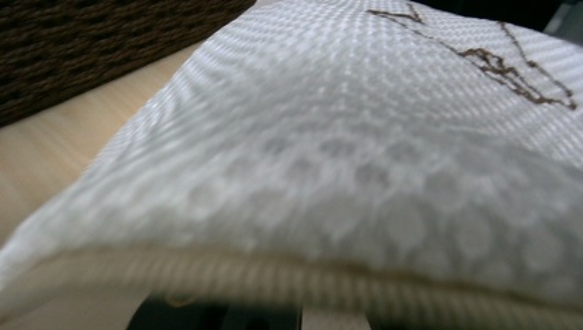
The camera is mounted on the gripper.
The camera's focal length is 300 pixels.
Prompt: Please tell me the depth of the spot at (117, 70) as seen from the camera. Report lengths in inches. Roughly is fine. Tell me briefly.
Response: About 10 inches.

Prompt: The spot at (74, 151) closer than 4 inches to the lens? Write 1 for yes and 0 for no.
Response: 0

Prompt: What's the depth of the basket at (103, 41) in this frame (inches)? Roughly is fine. Answer in a sentence.
Response: It's 9 inches away.

Prompt: distance from camera to the spot at (157, 57) (inches)? Roughly is fine. Answer in a sentence.
Response: The spot at (157, 57) sits about 11 inches away.

